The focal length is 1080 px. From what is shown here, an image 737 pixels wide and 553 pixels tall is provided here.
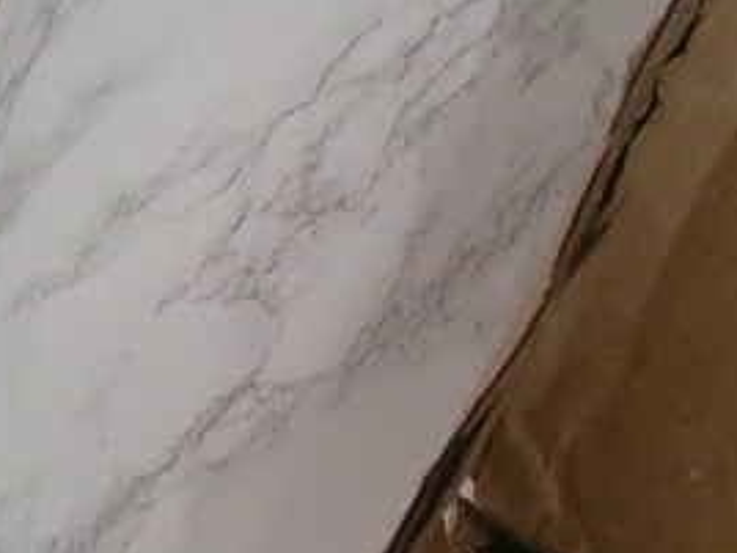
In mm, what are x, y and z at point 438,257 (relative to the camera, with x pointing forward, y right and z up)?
(320, 21, 5)

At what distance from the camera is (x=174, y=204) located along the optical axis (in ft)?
1.284

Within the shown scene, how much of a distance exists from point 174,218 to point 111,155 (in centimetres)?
4.9

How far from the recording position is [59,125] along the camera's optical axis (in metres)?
0.445

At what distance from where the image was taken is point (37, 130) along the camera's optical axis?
1.482ft

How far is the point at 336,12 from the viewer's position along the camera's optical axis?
0.376m

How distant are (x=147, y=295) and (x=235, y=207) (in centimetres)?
4.6

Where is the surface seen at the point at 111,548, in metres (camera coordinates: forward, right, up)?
(0.357, -0.085, -0.091)

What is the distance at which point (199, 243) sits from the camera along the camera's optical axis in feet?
1.240

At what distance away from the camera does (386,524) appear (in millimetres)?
301

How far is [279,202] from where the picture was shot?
363 mm

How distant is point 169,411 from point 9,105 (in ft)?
0.579

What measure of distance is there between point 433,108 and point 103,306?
0.143 meters

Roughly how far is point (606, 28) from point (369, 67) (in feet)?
0.269

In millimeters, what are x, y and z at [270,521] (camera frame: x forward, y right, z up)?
(323, -29, -74)

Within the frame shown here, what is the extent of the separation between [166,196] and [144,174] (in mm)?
17

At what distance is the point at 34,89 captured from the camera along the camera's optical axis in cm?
46.1

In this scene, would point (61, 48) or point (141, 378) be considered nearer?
point (141, 378)

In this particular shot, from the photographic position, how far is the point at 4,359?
41.9 centimetres

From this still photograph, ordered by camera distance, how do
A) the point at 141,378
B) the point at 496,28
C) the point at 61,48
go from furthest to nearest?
1. the point at 61,48
2. the point at 141,378
3. the point at 496,28

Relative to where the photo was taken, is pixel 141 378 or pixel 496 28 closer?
pixel 496 28

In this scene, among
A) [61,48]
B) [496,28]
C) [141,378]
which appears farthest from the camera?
[61,48]
